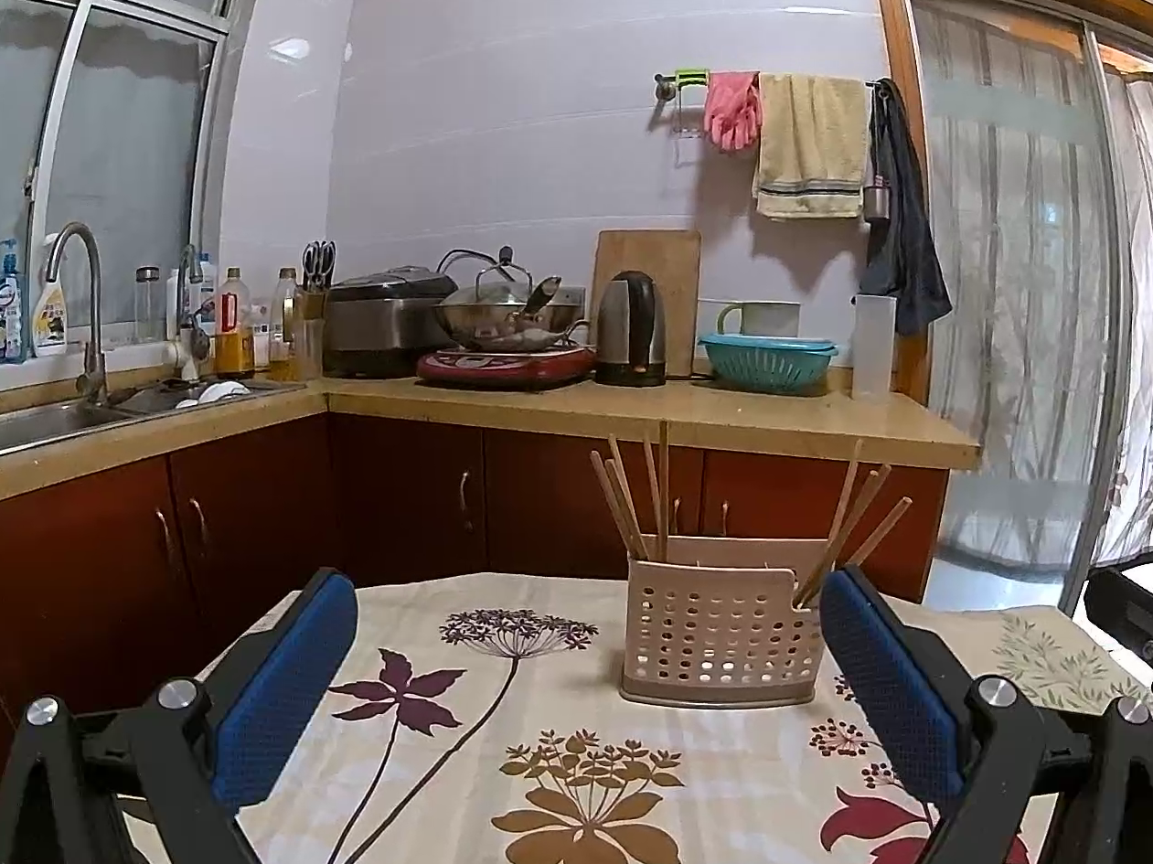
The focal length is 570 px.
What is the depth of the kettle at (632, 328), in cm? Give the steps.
Actual size ≈ 14.0 cm
Edges: (596, 328), (664, 328)
Apparent size = 664 - 596 = 68 px
Distance from the camera = focal length · actual size / apparent size = 570 · 14.0 / 68 = 117.4 cm
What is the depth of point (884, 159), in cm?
104.7
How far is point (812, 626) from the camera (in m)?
0.438
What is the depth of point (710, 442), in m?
0.795
